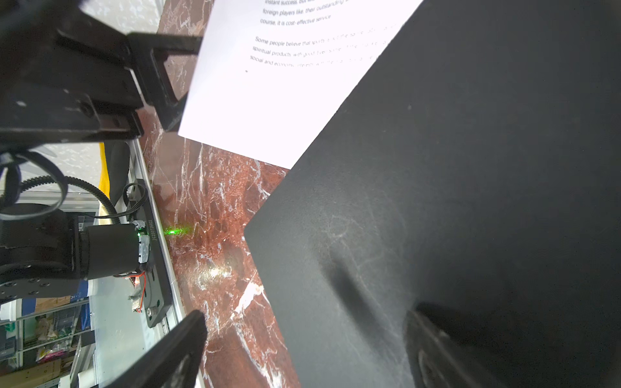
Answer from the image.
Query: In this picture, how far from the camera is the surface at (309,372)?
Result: 5.1 inches
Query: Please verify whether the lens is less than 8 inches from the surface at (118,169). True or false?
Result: False
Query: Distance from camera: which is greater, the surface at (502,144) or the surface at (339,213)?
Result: The surface at (339,213)
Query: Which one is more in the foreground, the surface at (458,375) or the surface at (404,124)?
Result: The surface at (458,375)
